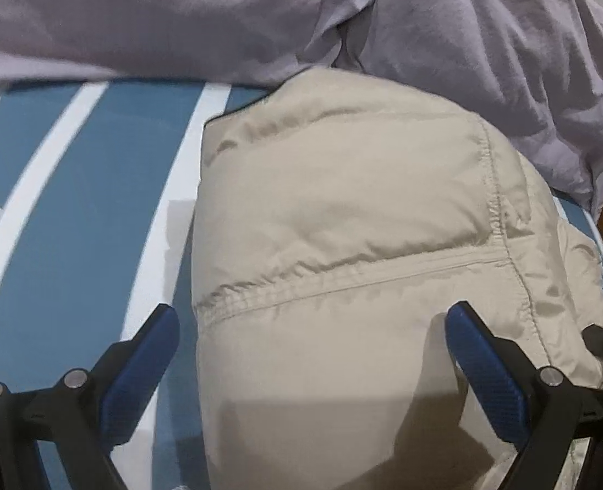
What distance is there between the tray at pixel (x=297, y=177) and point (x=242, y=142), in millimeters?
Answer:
Not visible
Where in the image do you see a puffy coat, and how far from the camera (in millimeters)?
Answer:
(x=354, y=241), 122 millimeters
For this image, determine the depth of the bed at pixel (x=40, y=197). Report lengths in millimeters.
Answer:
202
